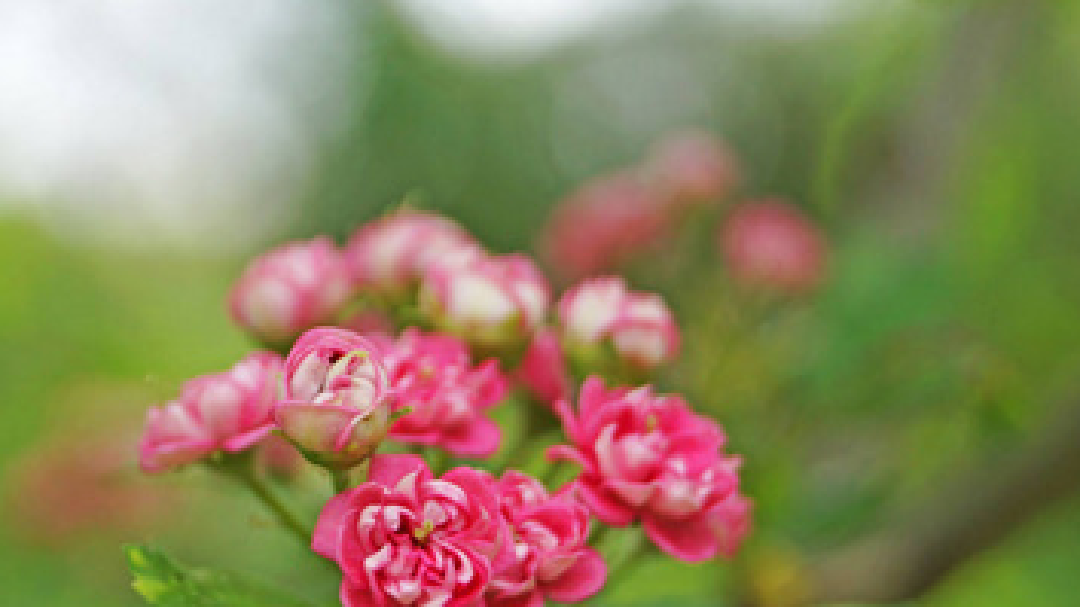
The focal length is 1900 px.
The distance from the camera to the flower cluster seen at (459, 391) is 167mm.
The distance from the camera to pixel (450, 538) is 155mm.
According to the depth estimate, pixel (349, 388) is 158mm from the camera.
